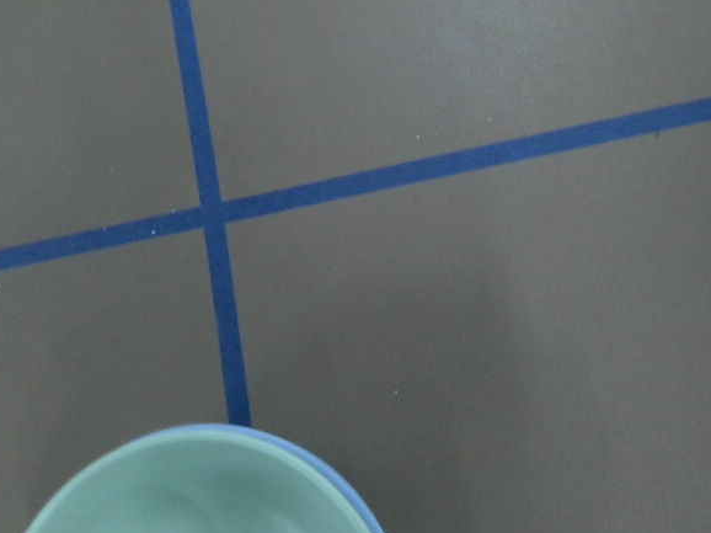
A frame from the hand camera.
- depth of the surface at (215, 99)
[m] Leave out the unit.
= 0.27
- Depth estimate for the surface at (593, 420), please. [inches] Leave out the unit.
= 9
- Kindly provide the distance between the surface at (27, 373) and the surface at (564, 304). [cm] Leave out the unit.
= 24
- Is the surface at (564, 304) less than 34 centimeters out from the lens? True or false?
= true
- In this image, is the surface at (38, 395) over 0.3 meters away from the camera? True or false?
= false
